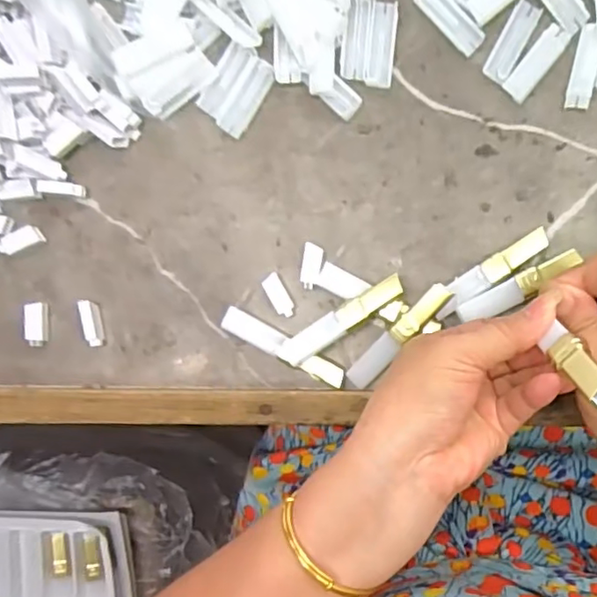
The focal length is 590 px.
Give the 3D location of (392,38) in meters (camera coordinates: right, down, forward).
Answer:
(0.058, -0.135, 0.356)

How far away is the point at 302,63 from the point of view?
0.356 m

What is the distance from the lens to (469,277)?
0.324 meters

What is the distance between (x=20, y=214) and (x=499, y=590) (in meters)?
0.342

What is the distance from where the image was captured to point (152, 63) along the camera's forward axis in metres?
0.379

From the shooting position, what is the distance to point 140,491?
58.3cm

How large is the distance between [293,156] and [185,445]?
0.427m

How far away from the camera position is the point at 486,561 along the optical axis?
11.59 inches

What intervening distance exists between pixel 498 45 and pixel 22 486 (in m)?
0.546

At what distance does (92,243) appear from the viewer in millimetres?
392

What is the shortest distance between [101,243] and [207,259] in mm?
63

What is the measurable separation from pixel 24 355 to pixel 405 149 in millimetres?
253

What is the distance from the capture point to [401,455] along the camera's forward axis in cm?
23.7

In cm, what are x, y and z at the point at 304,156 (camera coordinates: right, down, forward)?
(1.0, -7.4, 36.5)

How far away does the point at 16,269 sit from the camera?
40.3 cm

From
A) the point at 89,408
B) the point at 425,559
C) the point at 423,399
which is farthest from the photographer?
the point at 89,408

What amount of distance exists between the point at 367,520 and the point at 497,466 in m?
0.170

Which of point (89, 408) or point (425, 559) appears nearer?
point (425, 559)

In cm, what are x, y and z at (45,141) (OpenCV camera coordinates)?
(-12.7, -7.6, 38.6)

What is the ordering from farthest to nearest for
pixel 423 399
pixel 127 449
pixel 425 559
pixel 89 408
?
1. pixel 127 449
2. pixel 89 408
3. pixel 425 559
4. pixel 423 399

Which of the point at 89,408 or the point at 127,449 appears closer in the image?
the point at 89,408

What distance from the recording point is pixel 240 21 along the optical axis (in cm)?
37.1
